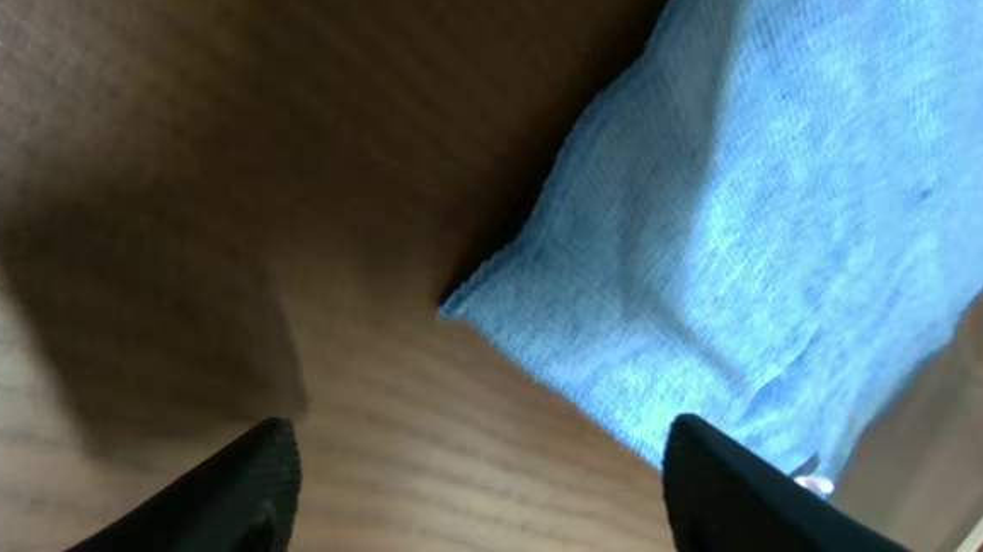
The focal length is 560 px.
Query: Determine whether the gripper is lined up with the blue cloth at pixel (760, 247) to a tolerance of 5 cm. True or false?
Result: False.
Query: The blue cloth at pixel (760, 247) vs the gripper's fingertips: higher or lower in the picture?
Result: Higher.
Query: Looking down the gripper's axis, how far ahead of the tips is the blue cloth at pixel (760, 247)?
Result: About 0.069 m.
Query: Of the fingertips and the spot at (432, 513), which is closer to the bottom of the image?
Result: The spot at (432, 513).
